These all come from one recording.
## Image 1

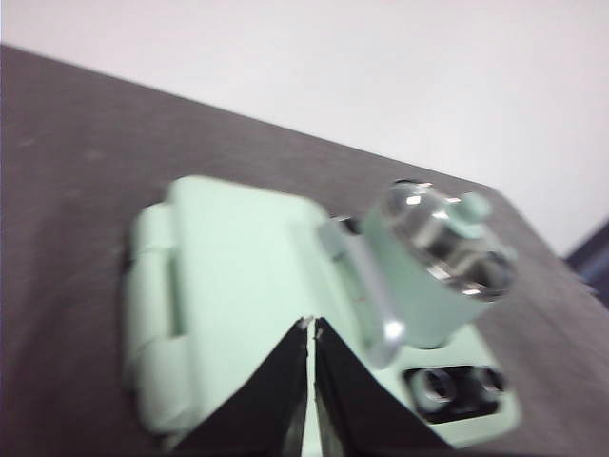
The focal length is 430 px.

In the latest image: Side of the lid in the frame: right.
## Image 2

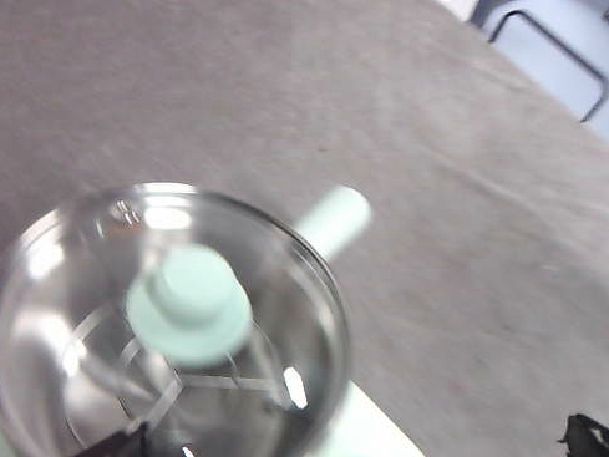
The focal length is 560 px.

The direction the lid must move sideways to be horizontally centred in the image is right.
